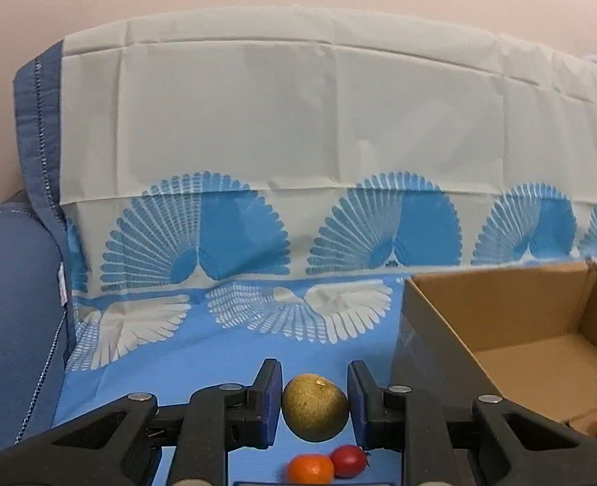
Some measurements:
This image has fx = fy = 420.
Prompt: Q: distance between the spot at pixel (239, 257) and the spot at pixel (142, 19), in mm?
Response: 384

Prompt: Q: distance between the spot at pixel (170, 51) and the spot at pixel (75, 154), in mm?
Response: 193

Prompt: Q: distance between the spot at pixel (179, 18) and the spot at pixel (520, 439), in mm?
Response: 625

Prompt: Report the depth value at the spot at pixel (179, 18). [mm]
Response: 526

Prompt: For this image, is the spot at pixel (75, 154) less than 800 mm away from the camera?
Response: Yes

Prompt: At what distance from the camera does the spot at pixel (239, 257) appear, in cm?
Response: 58.7

